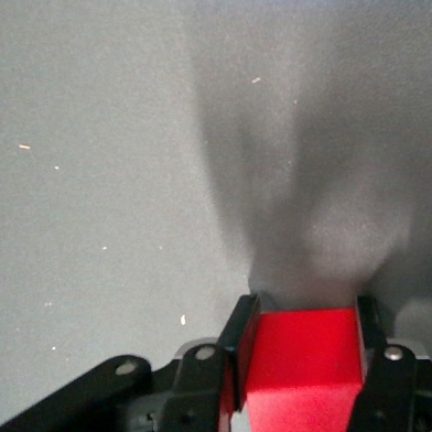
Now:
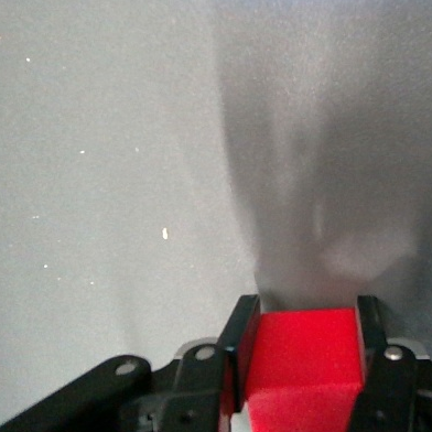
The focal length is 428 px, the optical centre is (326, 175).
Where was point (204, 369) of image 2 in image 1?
on the gripper
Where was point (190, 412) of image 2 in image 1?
on the gripper
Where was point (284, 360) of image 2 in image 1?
moved
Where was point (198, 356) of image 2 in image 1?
on the gripper
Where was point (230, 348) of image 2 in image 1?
on the gripper
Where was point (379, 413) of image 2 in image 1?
on the gripper
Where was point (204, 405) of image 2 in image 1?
on the gripper
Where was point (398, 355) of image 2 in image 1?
on the gripper
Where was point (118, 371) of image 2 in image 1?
on the gripper
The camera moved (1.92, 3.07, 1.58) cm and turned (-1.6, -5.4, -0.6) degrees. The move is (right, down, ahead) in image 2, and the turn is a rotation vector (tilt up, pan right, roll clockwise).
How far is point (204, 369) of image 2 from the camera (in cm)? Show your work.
Same point in image 1: it moves with the camera, so can't triangulate
Depth ≈ 11.0 cm
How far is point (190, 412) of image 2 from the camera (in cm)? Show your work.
Same point in image 1: it moves with the camera, so can't triangulate
Depth ≈ 8.7 cm
